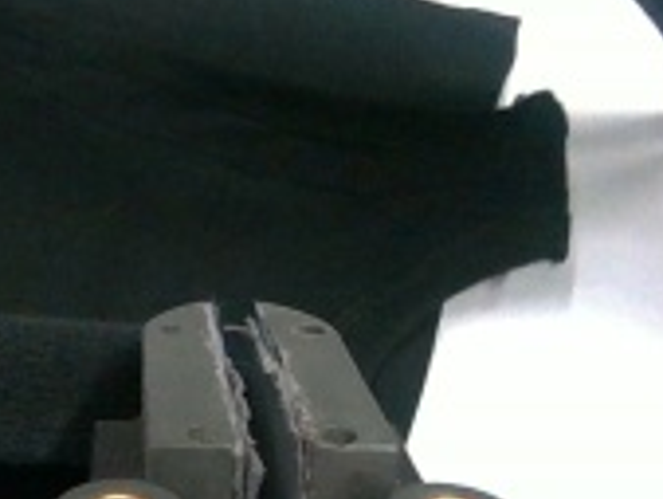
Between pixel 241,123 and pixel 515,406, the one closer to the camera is pixel 515,406.
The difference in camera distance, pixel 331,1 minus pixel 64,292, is 0.116 metres.
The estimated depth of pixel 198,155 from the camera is 0.248 metres.
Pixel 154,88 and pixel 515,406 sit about 0.140 metres from each other.
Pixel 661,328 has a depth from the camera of 0.253 metres.
